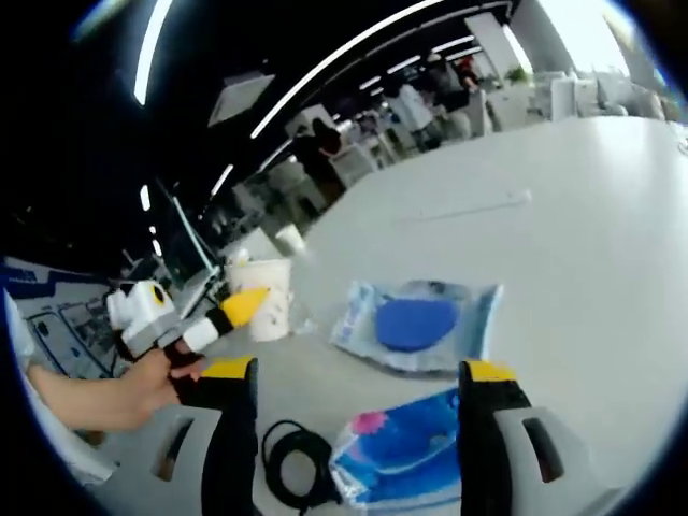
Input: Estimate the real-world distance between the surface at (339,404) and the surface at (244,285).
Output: The distance is about 17.3cm.
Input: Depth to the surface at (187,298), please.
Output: I'd say 54.4cm.
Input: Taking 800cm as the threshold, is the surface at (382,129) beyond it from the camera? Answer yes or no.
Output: no
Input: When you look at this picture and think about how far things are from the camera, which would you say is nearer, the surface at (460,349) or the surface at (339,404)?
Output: The surface at (460,349) is the nearer one.
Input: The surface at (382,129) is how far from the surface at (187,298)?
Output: approx 352.5cm
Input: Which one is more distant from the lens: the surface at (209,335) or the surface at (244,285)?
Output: The surface at (244,285) is further away.
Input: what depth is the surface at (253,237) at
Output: About 195.7cm.
